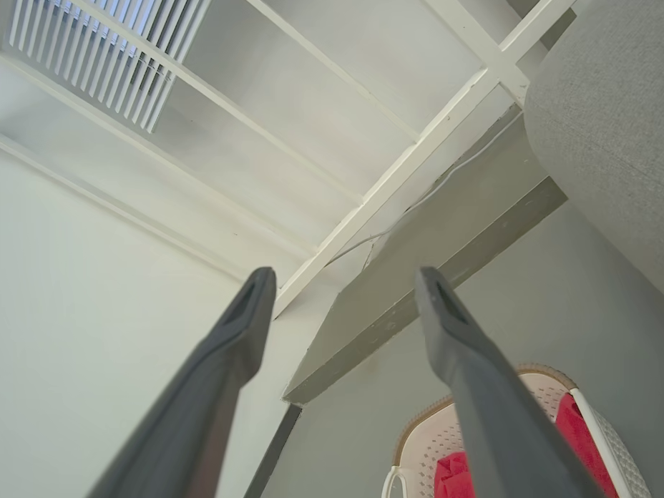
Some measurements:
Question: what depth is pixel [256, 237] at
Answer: 1067 mm

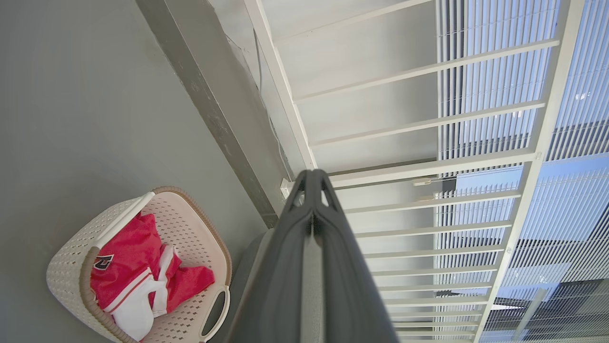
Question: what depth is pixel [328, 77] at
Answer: 1004 mm

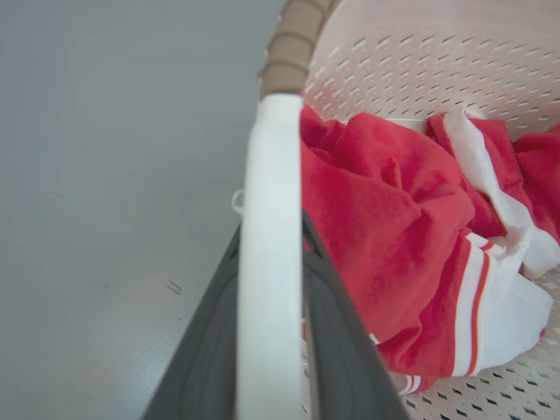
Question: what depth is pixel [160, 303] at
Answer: 222 mm

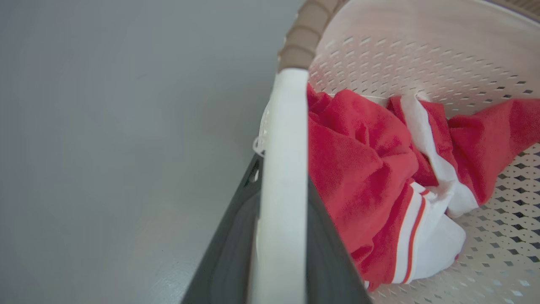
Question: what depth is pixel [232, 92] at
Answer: 231 mm

